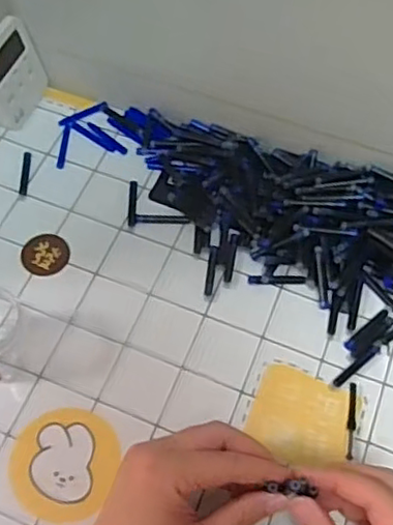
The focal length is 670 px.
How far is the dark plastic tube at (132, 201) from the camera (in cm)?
57.4
